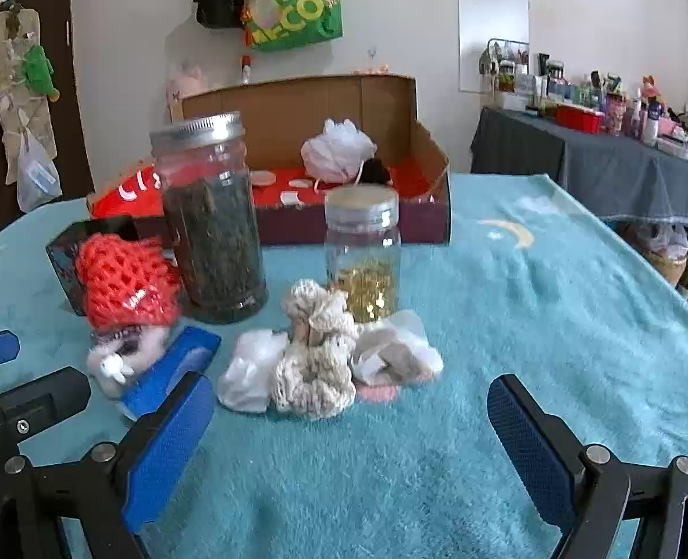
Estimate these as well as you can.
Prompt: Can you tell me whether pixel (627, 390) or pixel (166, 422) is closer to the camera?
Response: Pretty sure it's pixel (166, 422).

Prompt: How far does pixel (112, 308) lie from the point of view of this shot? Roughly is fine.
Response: The depth is 7 in.

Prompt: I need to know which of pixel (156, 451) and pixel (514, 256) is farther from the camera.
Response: Pixel (514, 256) is the farther one.

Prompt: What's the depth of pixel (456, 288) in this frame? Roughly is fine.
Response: Maybe 10 in.

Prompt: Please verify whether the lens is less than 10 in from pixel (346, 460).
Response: yep

